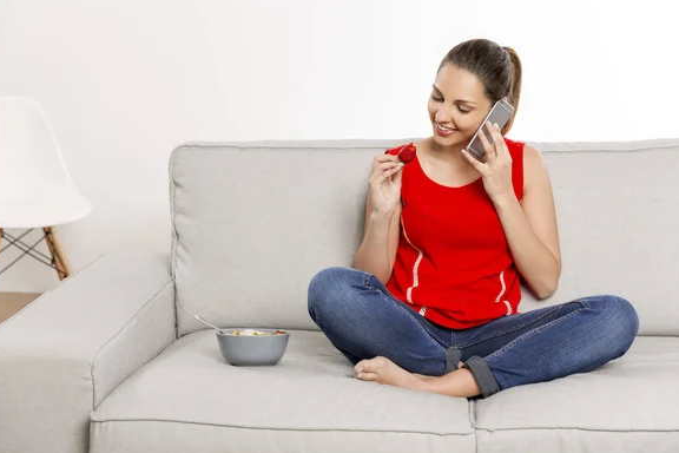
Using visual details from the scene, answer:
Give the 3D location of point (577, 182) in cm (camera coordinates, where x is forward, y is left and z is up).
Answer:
(244, -57, 11)

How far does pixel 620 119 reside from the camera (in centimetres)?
422

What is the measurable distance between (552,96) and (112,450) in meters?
2.87

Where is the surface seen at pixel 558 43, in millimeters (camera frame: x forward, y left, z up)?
(4220, -903, 757)

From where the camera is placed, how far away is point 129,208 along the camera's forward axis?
442 centimetres

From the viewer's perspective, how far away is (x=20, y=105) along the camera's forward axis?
410cm

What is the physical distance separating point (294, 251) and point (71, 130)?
2.30 metres

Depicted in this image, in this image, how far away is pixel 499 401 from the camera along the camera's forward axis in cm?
190

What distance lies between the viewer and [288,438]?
1820mm

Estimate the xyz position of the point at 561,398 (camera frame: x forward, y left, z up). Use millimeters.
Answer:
(1877, -408, -315)

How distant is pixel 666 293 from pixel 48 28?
3.02m

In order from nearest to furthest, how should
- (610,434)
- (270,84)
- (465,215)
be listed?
(610,434)
(465,215)
(270,84)

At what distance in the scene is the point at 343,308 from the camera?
6.81 ft

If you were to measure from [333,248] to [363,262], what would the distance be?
0.15m

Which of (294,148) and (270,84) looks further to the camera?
(270,84)

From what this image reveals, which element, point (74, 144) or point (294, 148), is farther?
point (74, 144)

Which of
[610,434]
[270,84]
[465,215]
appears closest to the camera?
[610,434]

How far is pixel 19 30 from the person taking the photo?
442cm

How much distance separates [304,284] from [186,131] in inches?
81.3

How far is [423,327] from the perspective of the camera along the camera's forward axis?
217 centimetres

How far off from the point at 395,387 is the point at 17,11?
312cm

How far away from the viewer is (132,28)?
434cm

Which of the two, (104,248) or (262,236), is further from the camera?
(104,248)
